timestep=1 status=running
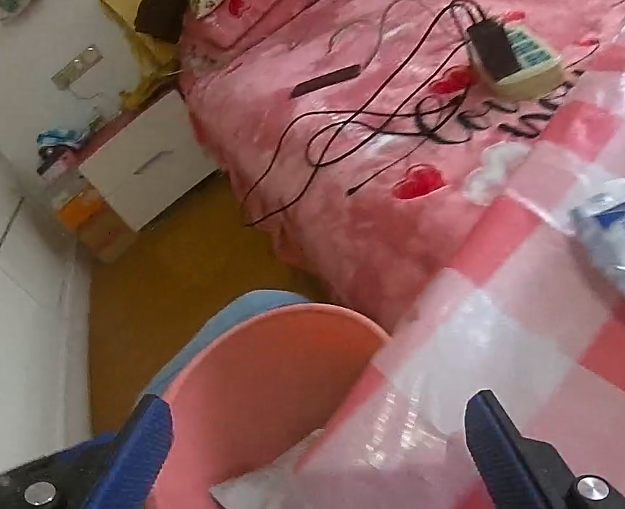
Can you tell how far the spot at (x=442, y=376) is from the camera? It's 16.8 centimetres away.
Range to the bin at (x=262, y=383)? Around 39.6 centimetres.
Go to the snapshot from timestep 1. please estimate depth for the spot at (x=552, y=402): 14.6 centimetres or so.
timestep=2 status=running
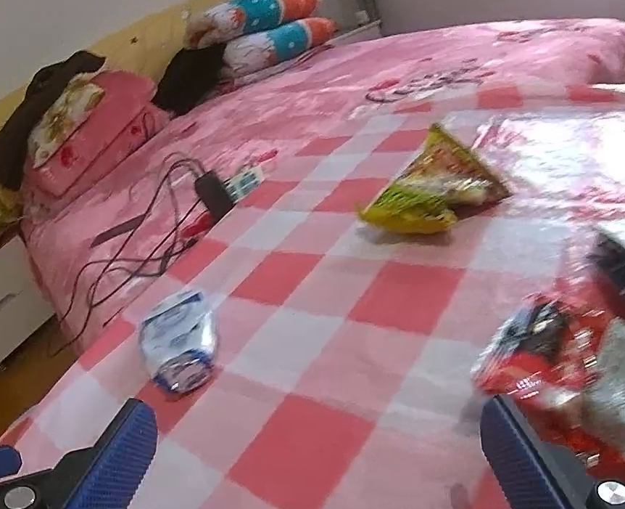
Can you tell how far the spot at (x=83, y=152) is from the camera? I'd estimate 154.0 centimetres.
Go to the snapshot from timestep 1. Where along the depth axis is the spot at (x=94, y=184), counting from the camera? I'd estimate 165.7 centimetres.
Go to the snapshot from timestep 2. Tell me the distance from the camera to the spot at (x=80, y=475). It's about 7.5 centimetres away.
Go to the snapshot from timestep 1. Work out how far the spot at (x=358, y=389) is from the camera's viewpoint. Its depth is about 17.7 centimetres.
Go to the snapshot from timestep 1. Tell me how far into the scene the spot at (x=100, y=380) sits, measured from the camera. About 134.2 centimetres from the camera.
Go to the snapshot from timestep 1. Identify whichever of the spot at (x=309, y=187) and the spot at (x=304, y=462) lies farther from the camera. It would be the spot at (x=309, y=187).
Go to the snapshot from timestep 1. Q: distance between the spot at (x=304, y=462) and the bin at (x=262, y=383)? Straight line: 23.2 centimetres.
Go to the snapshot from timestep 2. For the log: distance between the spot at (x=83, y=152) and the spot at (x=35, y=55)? Around 83.3 centimetres.
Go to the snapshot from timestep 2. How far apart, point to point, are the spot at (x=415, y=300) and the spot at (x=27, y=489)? It's about 21.9 centimetres.
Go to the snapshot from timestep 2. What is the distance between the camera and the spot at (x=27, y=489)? The depth is 6.6 centimetres.
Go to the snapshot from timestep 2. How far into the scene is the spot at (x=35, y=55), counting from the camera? Looks like 177.2 centimetres.
